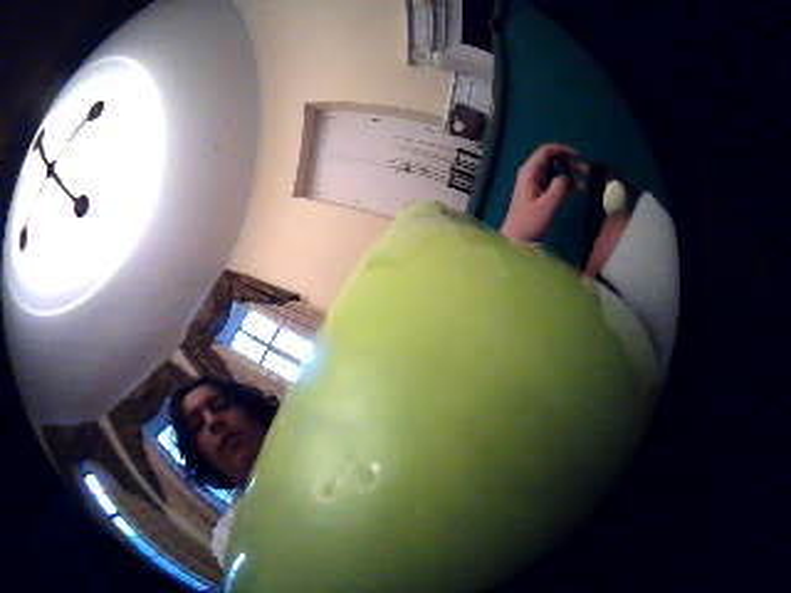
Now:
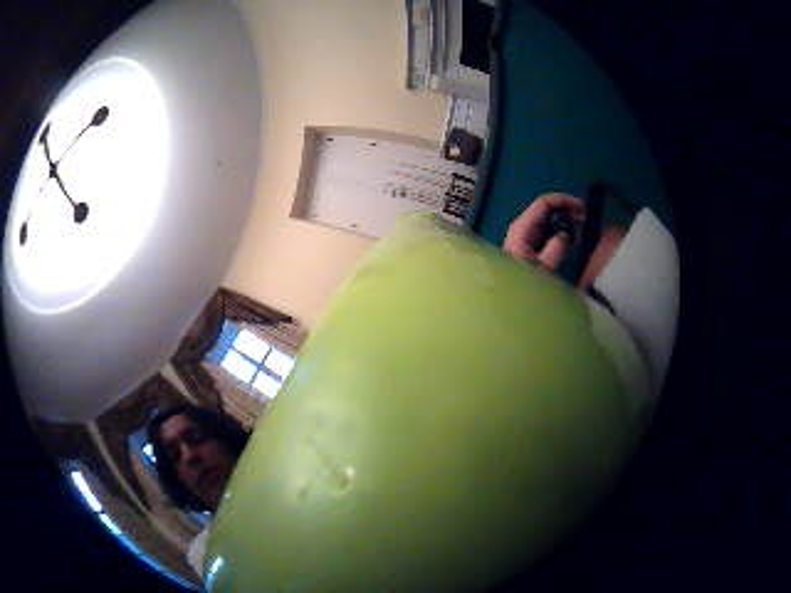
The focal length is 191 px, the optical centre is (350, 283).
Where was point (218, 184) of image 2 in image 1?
[218, 167]
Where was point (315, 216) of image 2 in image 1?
[318, 194]
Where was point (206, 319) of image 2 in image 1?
[213, 303]
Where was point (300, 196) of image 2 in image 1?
[301, 176]
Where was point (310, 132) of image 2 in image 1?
[310, 111]
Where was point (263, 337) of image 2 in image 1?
[271, 316]
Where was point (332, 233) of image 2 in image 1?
[336, 210]
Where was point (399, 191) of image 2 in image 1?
[403, 166]
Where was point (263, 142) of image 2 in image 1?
[261, 122]
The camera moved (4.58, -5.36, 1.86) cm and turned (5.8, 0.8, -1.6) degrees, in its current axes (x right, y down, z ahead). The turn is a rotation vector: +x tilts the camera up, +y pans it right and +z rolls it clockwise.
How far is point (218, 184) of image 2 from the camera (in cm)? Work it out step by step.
Same point in image 1: (218, 167)
Lens distortion: too large to triangulate
Depth ≈ 234.9 cm
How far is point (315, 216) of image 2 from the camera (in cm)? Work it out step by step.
Same point in image 1: (318, 194)
Lens distortion: small
Corrected for the turn = (318, 194) rotated by (-5.8, -0.8, 1.6) degrees = (319, 216)
Parallax in x = 319 − 315 = 4 px, too small to triangulate
Depth ≈ 266.8 cm
